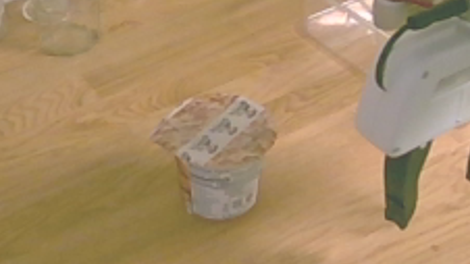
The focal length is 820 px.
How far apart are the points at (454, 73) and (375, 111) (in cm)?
5.5
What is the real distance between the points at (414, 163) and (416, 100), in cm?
7.2
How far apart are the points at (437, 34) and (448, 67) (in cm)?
2.1
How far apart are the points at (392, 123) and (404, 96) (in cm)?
2.1
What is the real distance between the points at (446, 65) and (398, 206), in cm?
14.3
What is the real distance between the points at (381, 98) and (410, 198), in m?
0.11
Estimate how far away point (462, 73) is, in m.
0.53
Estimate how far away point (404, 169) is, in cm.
57.5
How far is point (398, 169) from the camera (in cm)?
58.2
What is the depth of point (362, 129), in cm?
53.4
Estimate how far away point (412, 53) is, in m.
0.50
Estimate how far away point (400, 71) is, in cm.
49.8
